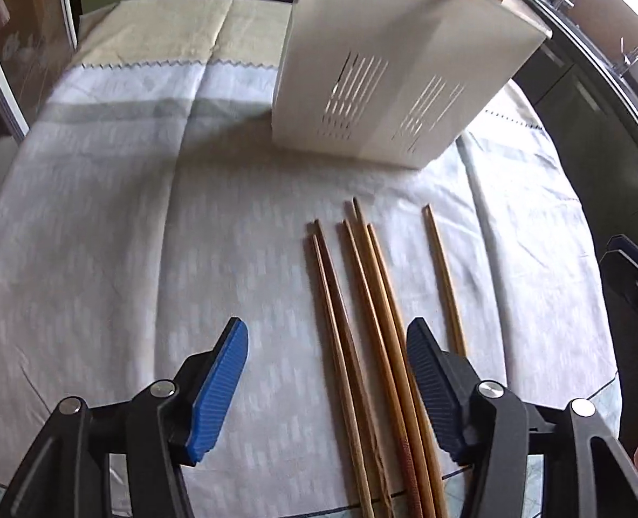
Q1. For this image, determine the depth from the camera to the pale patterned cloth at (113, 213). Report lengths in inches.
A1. 7.2

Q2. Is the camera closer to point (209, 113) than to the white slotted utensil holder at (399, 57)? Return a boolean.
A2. False

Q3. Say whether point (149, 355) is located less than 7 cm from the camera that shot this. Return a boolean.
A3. False

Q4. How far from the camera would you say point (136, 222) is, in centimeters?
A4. 18.6

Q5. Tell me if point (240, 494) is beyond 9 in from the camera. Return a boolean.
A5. False

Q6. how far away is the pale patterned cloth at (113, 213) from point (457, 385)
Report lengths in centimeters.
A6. 20.9

